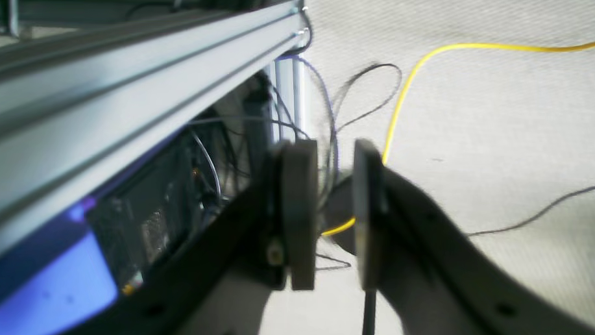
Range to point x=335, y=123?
roughly 68.2 cm
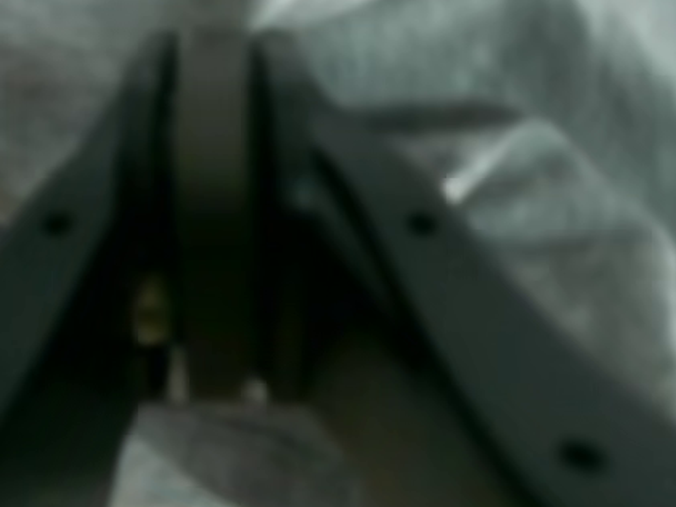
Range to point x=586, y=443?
roughly 6.4 cm
